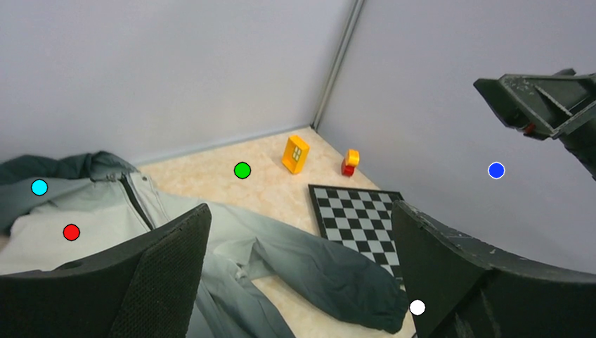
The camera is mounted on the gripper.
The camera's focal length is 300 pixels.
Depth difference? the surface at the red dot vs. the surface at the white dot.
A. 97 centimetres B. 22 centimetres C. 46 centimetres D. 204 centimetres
C
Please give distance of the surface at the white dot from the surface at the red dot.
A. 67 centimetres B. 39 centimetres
A
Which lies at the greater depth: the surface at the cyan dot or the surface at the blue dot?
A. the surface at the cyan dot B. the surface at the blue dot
B
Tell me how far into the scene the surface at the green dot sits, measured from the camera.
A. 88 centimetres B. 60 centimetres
A
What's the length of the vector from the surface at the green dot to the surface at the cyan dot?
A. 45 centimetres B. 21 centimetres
A
